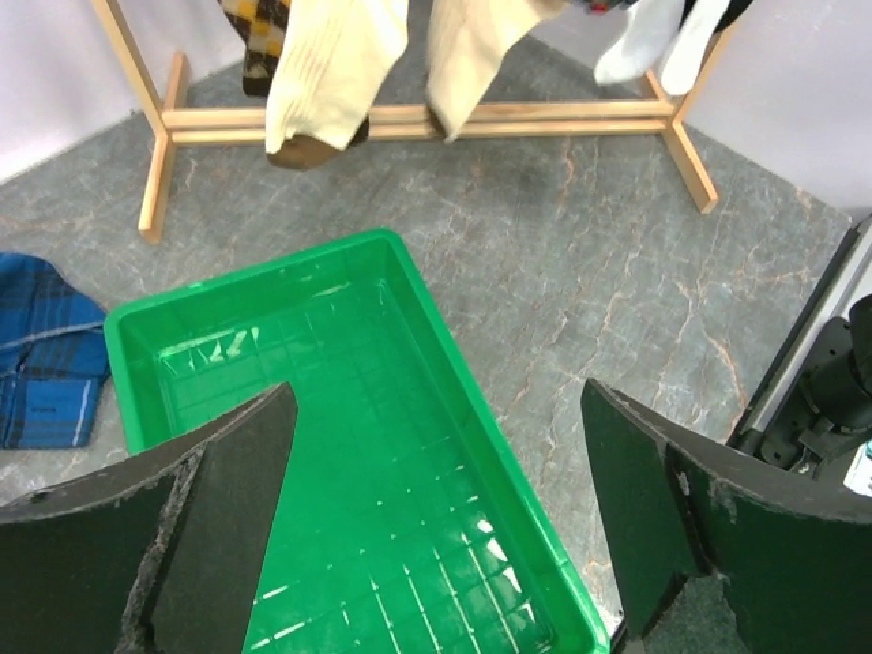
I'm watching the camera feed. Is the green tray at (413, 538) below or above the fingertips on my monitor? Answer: below
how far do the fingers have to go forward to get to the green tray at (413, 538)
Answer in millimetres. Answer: 55mm
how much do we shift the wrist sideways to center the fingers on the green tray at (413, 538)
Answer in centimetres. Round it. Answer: left: 2cm
